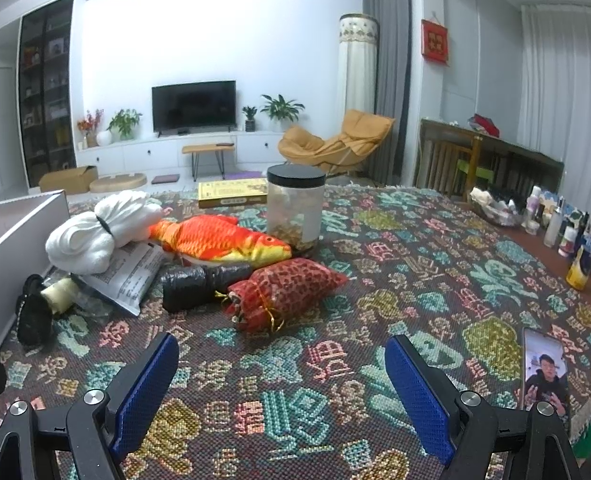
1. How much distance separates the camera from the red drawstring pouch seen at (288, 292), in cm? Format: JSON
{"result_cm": 28.4}
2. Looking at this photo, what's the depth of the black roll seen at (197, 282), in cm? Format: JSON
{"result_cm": 30.1}
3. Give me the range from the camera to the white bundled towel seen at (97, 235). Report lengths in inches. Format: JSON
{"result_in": 11.1}
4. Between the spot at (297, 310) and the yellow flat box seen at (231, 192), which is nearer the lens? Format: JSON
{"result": "spot at (297, 310)"}
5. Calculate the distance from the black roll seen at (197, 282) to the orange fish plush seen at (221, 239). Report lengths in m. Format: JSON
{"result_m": 0.078}
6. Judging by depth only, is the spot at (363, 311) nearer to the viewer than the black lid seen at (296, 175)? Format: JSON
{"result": true}
